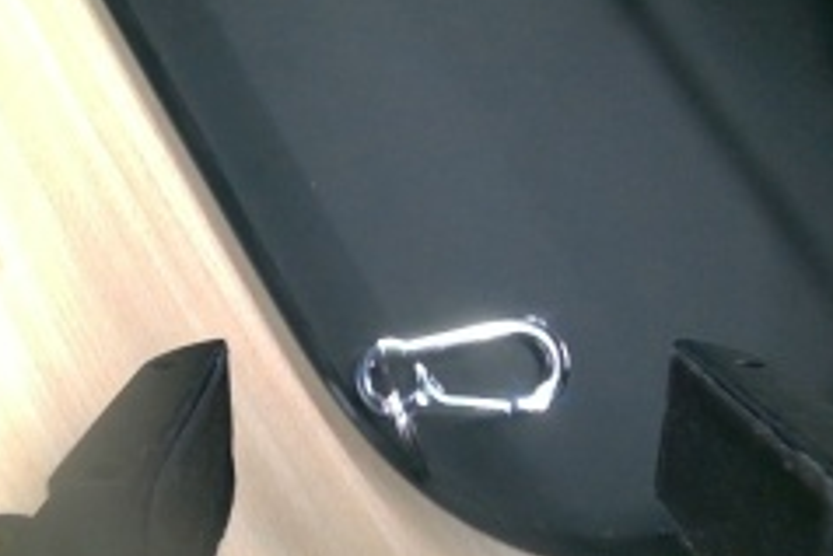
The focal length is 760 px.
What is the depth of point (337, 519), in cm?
17.9
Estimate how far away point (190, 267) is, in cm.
18.3
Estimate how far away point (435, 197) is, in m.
0.182
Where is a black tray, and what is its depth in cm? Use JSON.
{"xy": [642, 134], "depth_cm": 18.1}
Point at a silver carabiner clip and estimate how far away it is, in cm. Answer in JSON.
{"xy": [400, 403], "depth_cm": 17.8}
